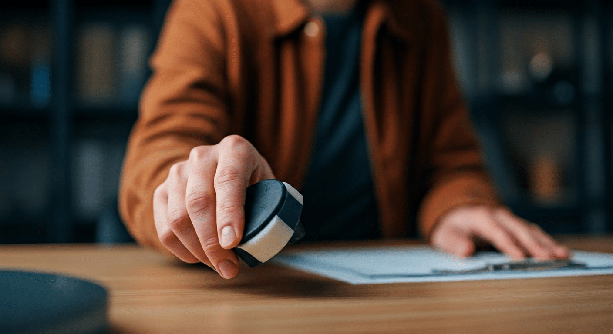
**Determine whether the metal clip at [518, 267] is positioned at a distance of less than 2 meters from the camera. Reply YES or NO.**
YES.

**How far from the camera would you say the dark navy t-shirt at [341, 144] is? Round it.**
Roughly 1.08 meters.

